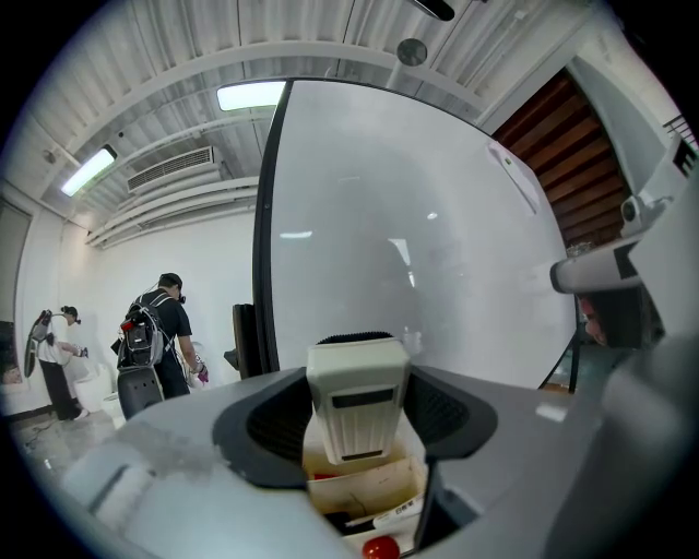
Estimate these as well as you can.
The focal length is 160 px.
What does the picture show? A wide fisheye view from a gripper shows a large whiteboard in a white room, with two people wearing backpacks on the left and a box of small items below the gripper.
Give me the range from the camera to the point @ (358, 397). 0.088 m.
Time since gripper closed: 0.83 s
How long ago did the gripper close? The gripper closed 0.83 s ago.
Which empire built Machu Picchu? The Inca Empire
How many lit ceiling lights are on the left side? There are two lit ceiling lights on the left side.
